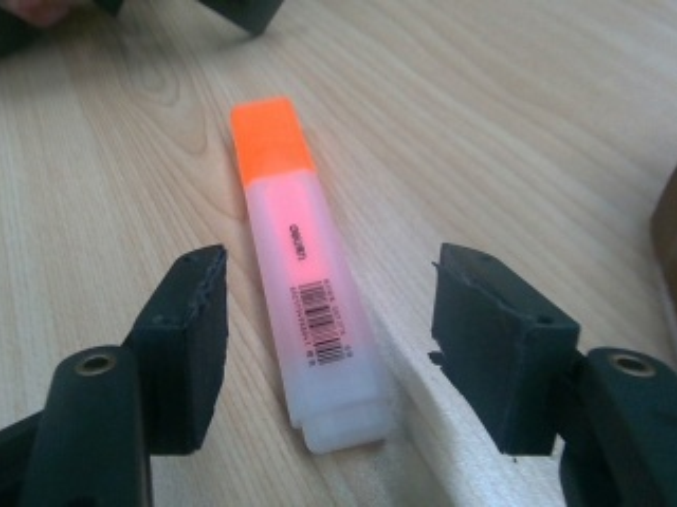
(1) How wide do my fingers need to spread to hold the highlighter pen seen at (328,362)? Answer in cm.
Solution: Roughly 2.3 cm.
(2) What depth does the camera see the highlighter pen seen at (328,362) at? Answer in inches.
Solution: About 4.4 in from the camera.
